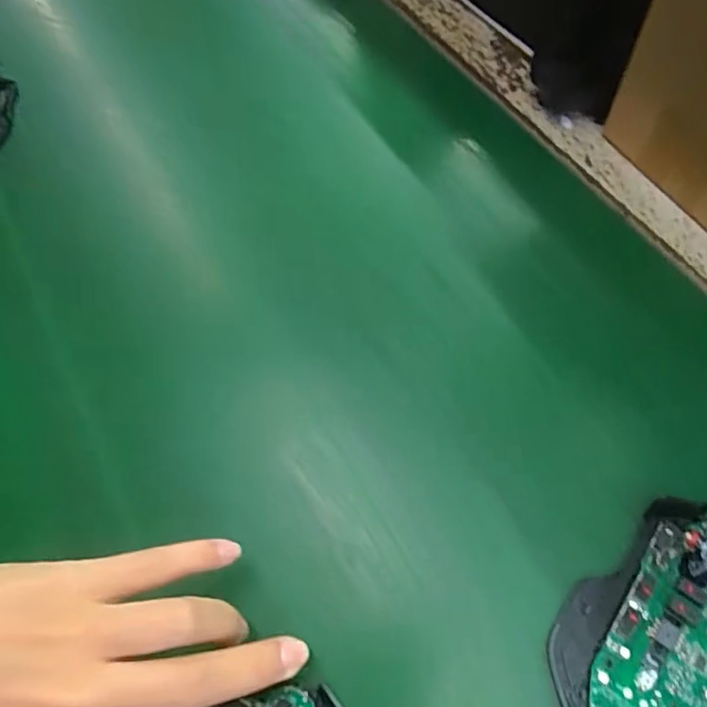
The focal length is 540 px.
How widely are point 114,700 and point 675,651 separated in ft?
0.70

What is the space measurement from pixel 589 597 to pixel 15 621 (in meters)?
0.22

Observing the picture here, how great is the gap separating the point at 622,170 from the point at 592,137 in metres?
0.03

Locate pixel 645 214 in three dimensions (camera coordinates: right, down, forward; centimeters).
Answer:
(18.9, -8.8, 33.2)

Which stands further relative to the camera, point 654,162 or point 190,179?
point 190,179

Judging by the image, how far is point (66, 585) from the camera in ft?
0.66

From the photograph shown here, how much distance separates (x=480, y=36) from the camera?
1.432ft

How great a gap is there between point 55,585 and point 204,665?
60mm

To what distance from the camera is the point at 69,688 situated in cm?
17.8

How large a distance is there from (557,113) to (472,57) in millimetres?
86

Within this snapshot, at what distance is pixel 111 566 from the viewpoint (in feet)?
0.68

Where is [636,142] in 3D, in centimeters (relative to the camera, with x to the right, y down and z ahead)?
(19.1, -13.9, 34.8)

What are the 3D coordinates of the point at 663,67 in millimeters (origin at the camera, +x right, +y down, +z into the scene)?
(187, -170, 313)

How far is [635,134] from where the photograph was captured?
34.7 centimetres

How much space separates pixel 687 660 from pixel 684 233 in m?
0.24

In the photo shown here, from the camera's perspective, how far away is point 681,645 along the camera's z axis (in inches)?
8.23

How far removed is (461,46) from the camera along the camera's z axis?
433 mm

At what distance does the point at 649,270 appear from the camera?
14.31 inches

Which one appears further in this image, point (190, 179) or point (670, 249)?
point (190, 179)

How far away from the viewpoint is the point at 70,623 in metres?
0.19
